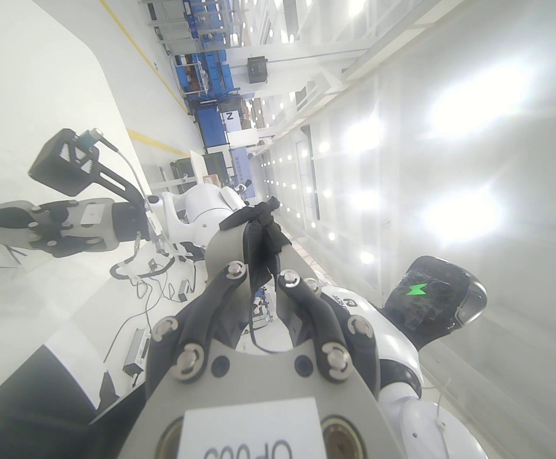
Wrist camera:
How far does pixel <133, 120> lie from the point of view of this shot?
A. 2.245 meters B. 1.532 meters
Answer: A. 2.245 meters
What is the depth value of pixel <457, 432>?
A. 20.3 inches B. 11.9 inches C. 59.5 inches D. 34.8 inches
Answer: B. 11.9 inches
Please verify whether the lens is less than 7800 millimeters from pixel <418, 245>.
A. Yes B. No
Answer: A. Yes
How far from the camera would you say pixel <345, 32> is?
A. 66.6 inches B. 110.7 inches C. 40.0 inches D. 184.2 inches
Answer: D. 184.2 inches
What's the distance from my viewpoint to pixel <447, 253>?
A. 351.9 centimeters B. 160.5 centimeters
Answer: A. 351.9 centimeters
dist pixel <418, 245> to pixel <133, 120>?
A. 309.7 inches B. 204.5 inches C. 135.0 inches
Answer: B. 204.5 inches
